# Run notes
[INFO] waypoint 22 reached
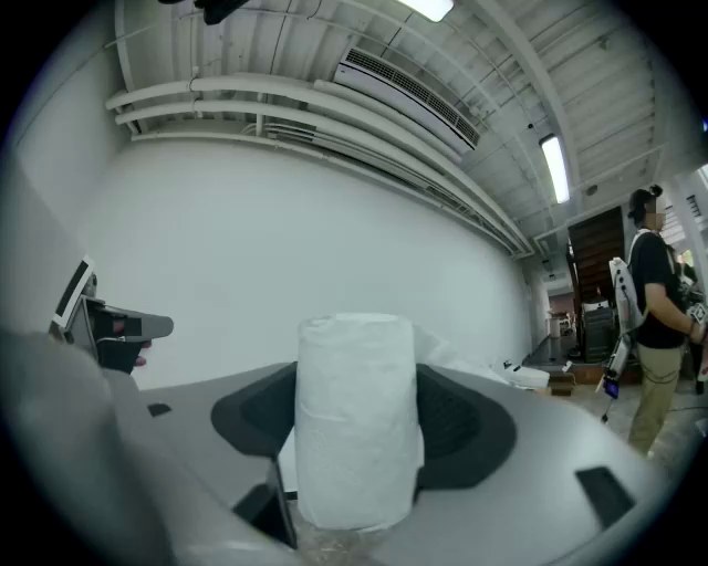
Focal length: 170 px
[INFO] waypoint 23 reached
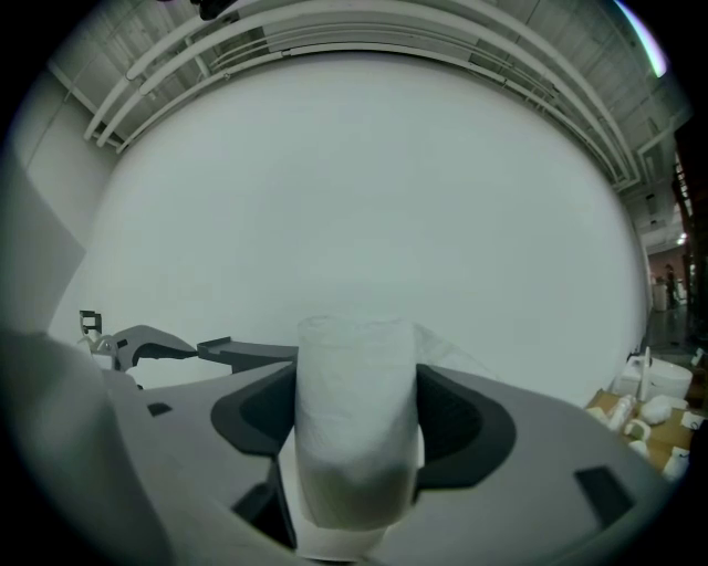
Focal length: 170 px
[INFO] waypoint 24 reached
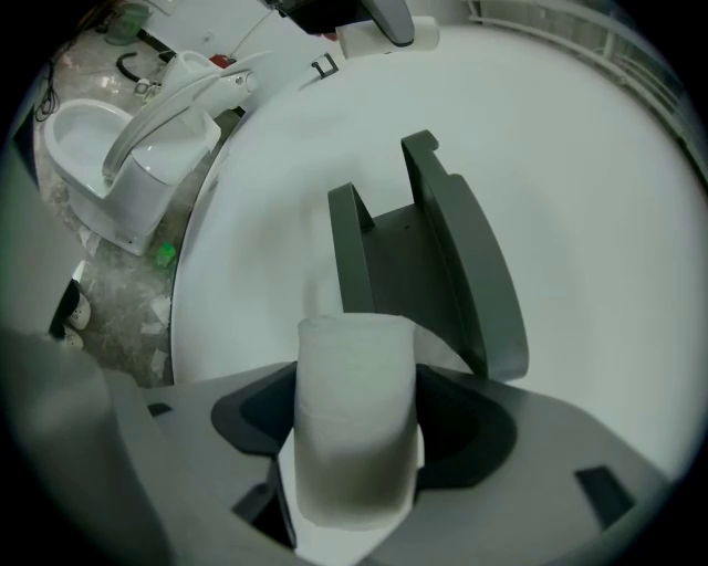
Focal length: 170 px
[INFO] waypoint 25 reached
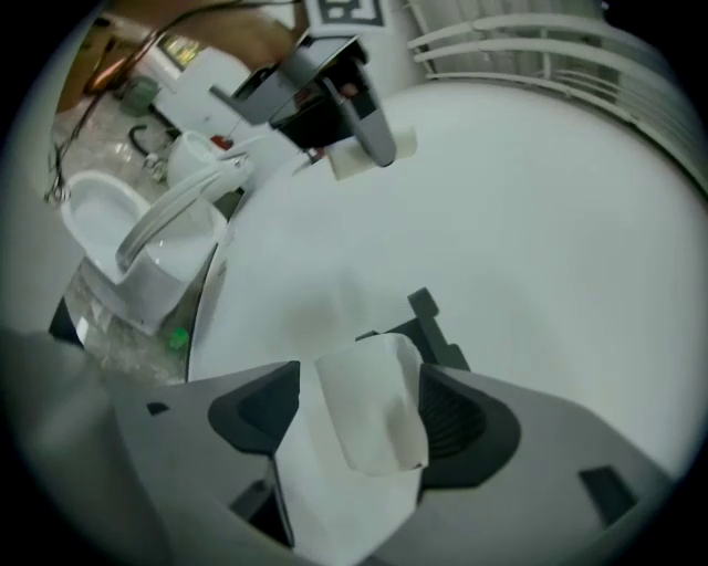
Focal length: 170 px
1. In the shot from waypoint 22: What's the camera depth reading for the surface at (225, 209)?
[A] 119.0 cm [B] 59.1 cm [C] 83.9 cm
C
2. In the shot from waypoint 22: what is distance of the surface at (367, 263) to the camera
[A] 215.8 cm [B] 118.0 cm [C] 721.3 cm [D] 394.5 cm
B
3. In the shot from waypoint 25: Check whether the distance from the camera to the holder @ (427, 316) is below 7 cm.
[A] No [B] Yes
A
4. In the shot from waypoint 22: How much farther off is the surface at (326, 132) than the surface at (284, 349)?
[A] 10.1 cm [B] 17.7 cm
B
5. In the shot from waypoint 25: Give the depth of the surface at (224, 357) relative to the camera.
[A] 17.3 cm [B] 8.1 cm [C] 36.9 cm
C
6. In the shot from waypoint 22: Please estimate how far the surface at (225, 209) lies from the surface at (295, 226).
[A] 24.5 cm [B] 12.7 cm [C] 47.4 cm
C
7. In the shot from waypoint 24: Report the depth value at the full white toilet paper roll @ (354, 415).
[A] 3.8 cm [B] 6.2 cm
B
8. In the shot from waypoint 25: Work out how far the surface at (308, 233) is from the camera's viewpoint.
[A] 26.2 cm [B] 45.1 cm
B
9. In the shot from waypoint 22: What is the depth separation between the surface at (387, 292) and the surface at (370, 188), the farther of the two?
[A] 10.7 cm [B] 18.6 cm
B
